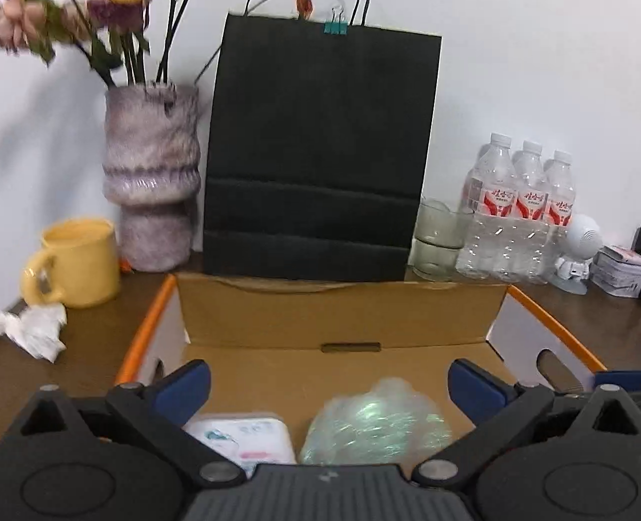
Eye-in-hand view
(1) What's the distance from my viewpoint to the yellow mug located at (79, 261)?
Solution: Roughly 34.4 centimeters
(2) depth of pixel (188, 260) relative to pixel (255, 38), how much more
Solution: Roughly 13.8 centimeters
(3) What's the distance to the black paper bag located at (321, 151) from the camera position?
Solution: Roughly 41.5 centimeters
